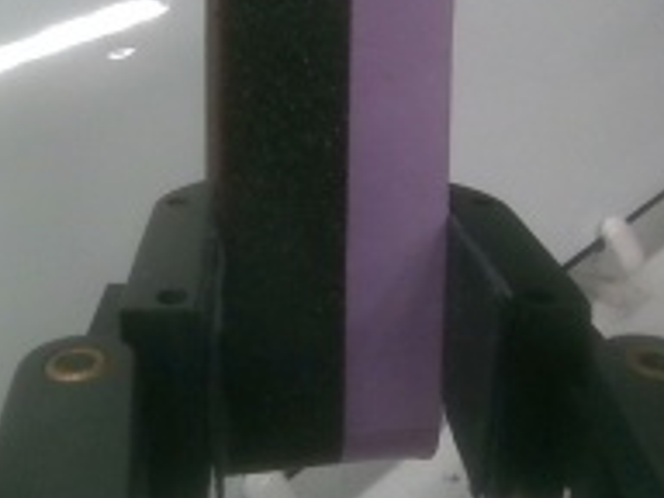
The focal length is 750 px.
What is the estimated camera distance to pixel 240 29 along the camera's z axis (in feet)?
0.244

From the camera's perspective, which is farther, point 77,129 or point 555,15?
point 555,15

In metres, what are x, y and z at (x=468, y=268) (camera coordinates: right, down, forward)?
(0.014, 0.002, 0.080)

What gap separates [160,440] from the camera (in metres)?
0.071

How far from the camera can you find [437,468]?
24.7cm

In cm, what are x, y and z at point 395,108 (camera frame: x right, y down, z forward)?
(0.6, -1.5, 7.9)

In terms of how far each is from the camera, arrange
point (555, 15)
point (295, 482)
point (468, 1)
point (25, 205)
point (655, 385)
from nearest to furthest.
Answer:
point (655, 385), point (25, 205), point (295, 482), point (468, 1), point (555, 15)

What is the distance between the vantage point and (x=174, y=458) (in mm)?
72

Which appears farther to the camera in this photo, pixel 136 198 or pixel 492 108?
pixel 492 108

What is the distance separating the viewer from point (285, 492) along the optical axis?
20.5cm

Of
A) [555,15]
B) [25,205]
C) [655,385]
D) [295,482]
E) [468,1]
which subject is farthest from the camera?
[555,15]

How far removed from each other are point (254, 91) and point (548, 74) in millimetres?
232

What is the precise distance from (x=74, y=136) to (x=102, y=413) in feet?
0.457

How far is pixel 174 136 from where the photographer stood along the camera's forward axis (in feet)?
0.653

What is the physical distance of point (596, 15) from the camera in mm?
307

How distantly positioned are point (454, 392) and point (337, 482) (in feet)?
0.547

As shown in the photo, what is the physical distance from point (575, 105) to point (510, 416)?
0.240m

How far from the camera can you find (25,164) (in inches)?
6.98

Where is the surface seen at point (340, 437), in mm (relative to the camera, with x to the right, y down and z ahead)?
(1, 21, 87)

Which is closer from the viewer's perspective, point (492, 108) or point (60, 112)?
point (60, 112)

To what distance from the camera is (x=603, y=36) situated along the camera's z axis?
0.307 meters

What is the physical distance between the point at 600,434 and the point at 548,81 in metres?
0.236
